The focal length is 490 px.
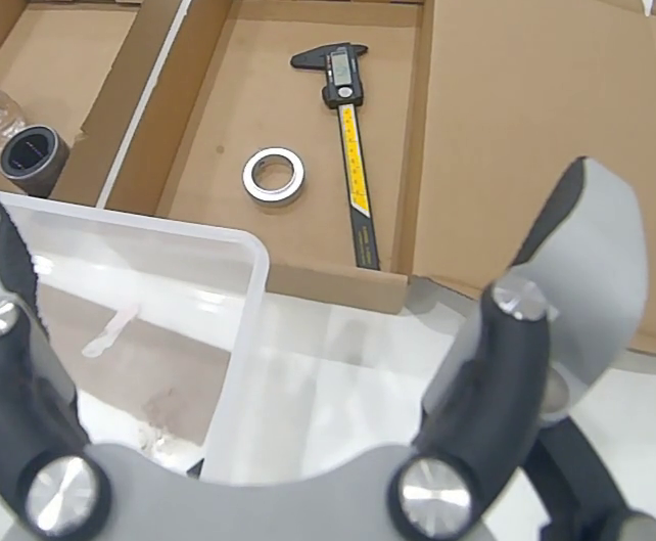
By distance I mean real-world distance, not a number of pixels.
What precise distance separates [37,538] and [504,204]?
12.49 inches

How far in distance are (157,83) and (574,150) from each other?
1.051 ft

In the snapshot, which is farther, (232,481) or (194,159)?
(194,159)

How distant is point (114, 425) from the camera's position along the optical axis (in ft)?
1.12

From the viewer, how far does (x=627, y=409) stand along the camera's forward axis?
0.34 metres

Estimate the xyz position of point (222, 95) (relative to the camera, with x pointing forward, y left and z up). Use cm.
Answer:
(43.2, 9.7, 16.2)

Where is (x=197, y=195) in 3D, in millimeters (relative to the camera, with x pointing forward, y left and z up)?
(397, 107, 60)

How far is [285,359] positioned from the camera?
355 millimetres

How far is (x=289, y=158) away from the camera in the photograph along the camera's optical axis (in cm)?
39.3

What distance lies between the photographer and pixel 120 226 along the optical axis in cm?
29.1

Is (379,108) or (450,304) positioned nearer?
(450,304)

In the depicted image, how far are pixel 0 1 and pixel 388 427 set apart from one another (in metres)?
0.58

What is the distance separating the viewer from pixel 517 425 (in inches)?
3.11

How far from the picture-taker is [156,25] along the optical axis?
434mm

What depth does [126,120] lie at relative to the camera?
41.9 cm

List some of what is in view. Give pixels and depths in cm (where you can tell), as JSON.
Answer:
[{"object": "metal ring", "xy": [272, 175]}, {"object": "caliper", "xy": [347, 128], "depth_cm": 40.4}]

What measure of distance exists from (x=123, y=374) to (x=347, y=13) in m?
0.39

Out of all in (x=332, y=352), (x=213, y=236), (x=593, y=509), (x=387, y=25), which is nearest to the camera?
(x=593, y=509)
